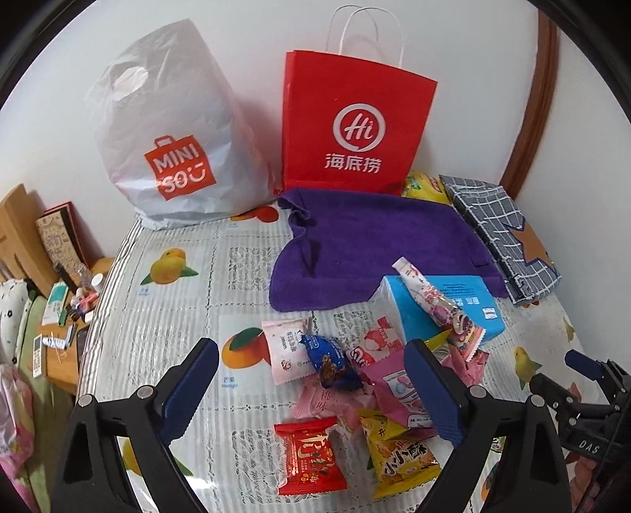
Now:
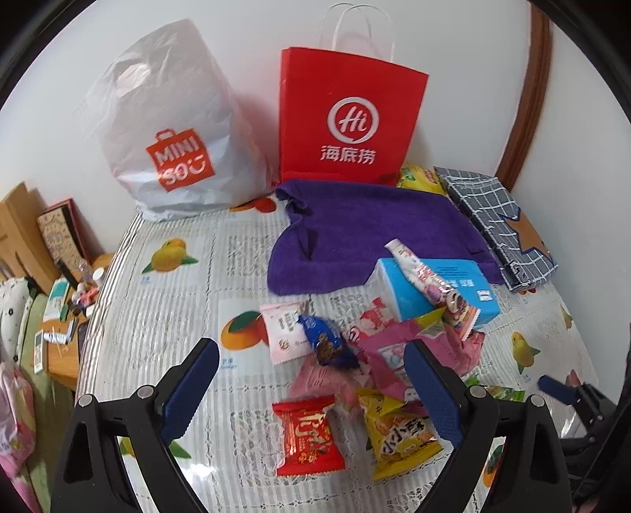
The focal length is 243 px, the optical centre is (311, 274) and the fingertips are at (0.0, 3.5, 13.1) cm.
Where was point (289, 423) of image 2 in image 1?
[292, 444]
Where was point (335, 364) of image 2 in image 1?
[337, 386]
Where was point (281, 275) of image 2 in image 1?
[283, 290]
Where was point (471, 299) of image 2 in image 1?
[477, 318]
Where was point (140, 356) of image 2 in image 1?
[140, 371]
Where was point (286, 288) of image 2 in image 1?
[288, 304]
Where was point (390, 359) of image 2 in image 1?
[395, 387]
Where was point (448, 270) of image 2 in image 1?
[454, 288]
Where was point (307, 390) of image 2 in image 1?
[309, 412]
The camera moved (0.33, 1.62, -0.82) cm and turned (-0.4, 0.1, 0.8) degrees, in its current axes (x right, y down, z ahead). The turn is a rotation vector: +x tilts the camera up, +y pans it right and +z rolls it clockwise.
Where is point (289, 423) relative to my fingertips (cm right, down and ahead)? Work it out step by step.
In image 1: (292, 444)
Lens distortion: too large to triangulate
Depth by eye ≈ 17.2 cm
Right of the camera ≈ -1.8 cm
Down from the camera ≈ 12.3 cm
From the fingertips = (right, down, depth) - fingertips = (-1.8, 12.3, 17.2) - (0.0, 3.5, 13.1) = (-1.8, 8.8, 4.1) cm
Between the fingers? no
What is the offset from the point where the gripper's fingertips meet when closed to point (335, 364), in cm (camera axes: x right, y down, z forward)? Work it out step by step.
In image 1: (337, 386)
Lens distortion: too large to triangulate
Depth by eye ≈ 21.4 cm
Right of the camera ≈ 2.2 cm
Down from the camera ≈ 8.4 cm
From the fingertips = (right, down, depth) - fingertips = (2.2, 8.4, 21.4) - (0.0, 3.5, 13.1) = (2.2, 4.9, 8.3) cm
Between the fingers? no
